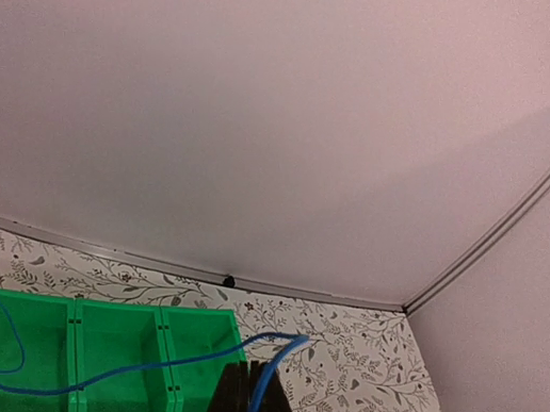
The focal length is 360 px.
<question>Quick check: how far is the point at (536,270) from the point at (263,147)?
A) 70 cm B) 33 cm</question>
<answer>A) 70 cm</answer>
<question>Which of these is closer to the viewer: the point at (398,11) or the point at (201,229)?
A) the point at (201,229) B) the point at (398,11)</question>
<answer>B) the point at (398,11)</answer>
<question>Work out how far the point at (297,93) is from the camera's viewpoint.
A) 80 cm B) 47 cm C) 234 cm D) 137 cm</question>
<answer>B) 47 cm</answer>
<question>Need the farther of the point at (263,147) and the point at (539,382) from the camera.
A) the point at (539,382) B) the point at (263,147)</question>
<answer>A) the point at (539,382)</answer>
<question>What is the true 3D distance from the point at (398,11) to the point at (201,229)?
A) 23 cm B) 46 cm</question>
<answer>B) 46 cm</answer>
